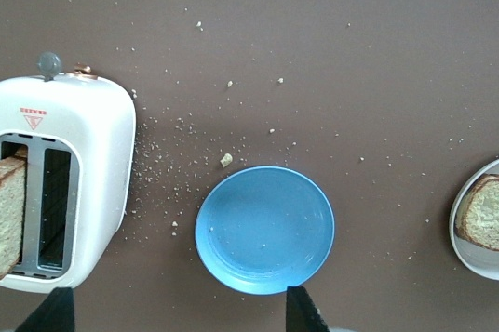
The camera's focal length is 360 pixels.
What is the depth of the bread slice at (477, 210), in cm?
51.5
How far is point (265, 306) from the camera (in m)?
0.565
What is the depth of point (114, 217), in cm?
44.1
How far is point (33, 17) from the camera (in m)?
0.459
